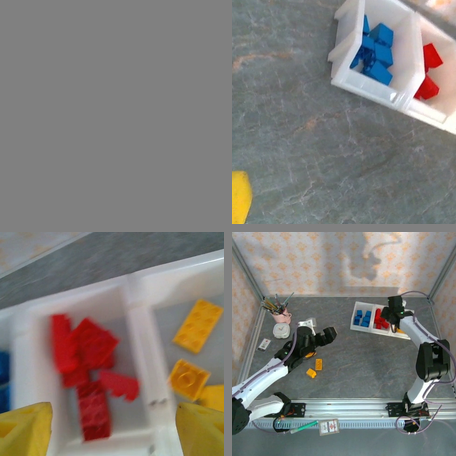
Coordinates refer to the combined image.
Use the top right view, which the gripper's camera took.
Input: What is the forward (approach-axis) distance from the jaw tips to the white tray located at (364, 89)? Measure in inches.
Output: 10.5 inches
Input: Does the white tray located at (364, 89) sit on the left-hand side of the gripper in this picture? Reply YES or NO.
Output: YES
